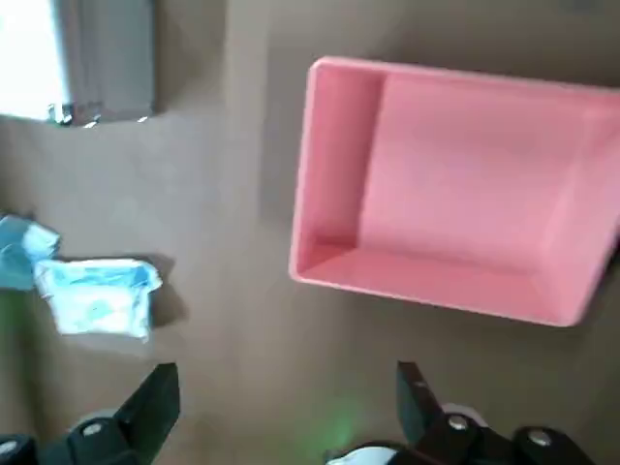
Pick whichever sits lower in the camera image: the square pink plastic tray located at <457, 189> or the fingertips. The fingertips.
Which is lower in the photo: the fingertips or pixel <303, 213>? The fingertips.
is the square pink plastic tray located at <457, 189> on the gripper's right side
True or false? True.
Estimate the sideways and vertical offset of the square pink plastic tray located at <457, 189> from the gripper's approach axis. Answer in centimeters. 18.9 cm right; 7.4 cm up.
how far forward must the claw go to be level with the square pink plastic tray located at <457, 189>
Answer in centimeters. 32.1 cm.
